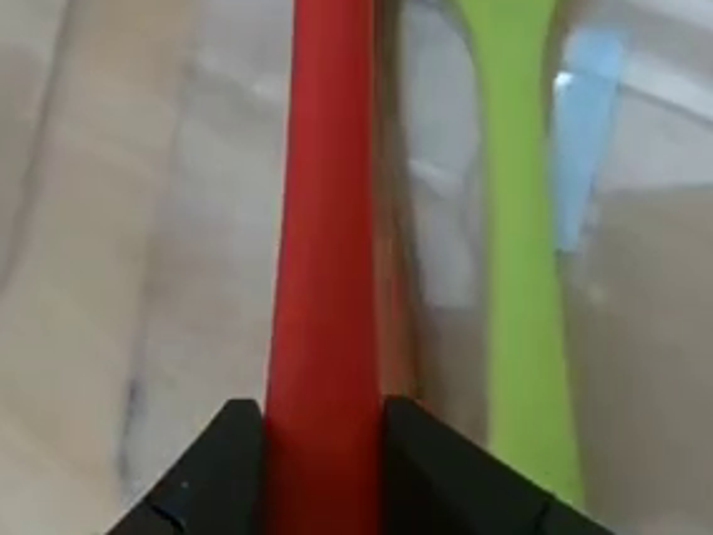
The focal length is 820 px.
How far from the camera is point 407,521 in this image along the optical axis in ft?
0.275

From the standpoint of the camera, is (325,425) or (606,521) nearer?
(325,425)

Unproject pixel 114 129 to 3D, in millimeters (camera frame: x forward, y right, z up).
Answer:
(199, -62, 35)

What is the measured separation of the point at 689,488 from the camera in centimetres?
15.5

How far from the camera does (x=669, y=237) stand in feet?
0.507

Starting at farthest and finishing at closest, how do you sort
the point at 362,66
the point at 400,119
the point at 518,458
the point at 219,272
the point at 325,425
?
1. the point at 219,272
2. the point at 400,119
3. the point at 518,458
4. the point at 362,66
5. the point at 325,425

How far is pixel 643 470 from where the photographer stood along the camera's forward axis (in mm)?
157

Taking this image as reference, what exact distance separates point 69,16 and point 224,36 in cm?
4.9

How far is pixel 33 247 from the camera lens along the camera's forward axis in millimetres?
210

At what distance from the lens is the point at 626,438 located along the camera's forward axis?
158 mm

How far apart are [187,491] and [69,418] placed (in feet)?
0.482

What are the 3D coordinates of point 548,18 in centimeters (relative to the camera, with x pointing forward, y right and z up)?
(14.4, 3.2, 4.2)

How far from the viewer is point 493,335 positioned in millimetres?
147

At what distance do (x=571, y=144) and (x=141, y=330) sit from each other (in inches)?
4.26

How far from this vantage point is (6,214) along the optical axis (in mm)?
213

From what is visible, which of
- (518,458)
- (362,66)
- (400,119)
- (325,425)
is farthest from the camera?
(400,119)

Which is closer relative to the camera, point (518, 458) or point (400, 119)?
point (518, 458)

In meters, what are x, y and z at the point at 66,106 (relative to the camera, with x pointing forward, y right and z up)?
(0.205, -0.077, 0.042)

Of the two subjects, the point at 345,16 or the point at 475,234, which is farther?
the point at 475,234

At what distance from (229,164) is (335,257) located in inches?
3.71

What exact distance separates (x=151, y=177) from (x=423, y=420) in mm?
121

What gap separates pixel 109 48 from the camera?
0.200 m

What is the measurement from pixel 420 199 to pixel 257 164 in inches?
1.60
